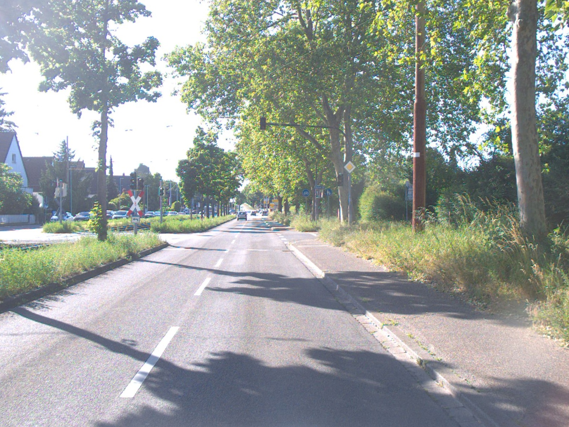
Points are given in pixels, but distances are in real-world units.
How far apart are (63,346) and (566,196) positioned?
1714cm

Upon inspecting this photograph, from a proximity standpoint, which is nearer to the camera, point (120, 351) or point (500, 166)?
point (120, 351)

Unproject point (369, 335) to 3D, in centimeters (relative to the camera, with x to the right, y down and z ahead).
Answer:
(105, 144, 749)

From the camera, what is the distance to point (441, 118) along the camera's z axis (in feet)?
108

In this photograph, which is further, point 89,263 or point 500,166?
point 500,166

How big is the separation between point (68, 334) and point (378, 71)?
61.8 feet

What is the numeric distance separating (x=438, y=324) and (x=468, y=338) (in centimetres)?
83

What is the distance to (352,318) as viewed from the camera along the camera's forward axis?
868 cm

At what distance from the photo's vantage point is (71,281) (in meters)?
12.3

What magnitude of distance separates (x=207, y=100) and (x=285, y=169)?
24.4 metres

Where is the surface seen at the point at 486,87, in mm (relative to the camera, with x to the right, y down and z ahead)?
(5044, -2994, 15104)

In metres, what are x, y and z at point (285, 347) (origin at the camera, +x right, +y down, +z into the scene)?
(0.01, 1.42, 6.69)

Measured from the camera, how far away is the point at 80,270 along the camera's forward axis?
44.9 feet

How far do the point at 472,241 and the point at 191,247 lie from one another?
14931 millimetres

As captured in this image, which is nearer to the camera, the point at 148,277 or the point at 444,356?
the point at 444,356

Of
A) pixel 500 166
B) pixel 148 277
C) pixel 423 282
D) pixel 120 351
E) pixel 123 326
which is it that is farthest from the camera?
pixel 500 166

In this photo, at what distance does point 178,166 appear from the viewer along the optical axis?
4948 centimetres

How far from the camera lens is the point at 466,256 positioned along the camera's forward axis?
10.3 meters

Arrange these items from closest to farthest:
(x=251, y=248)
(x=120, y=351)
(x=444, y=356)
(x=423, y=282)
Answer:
(x=444, y=356) → (x=120, y=351) → (x=423, y=282) → (x=251, y=248)

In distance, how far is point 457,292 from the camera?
34.0ft

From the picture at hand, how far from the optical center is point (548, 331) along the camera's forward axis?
23.1 ft

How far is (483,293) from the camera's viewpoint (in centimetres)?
921

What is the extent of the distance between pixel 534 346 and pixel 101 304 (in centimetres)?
641
